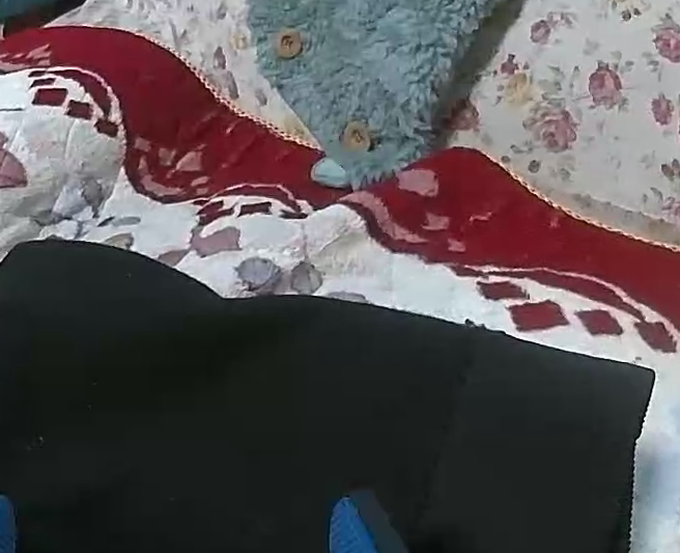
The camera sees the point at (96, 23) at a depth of seventy-seven centimetres.
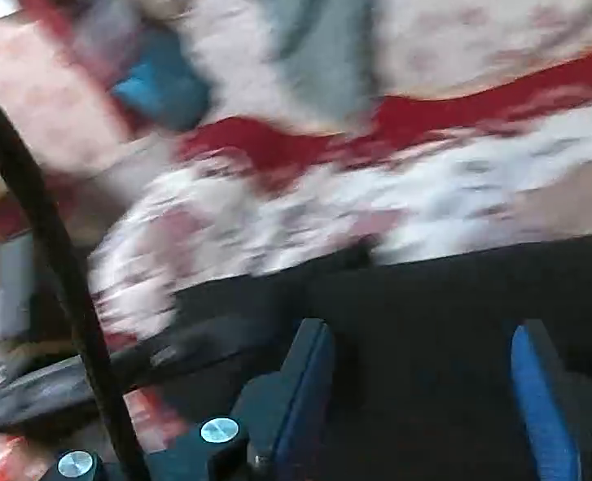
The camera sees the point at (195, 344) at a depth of twenty-three centimetres.
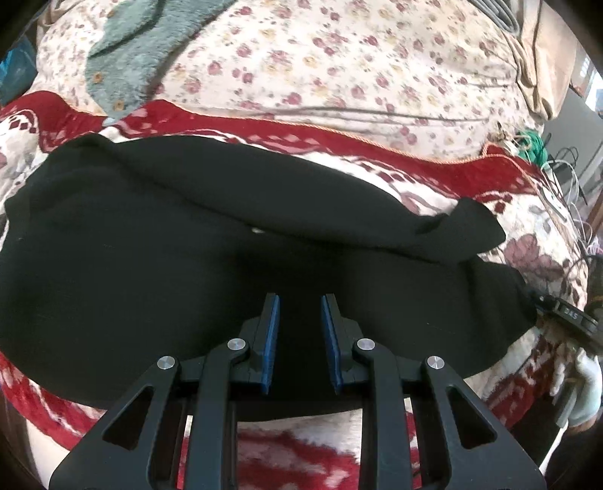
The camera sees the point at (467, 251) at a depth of twenty centimetres.
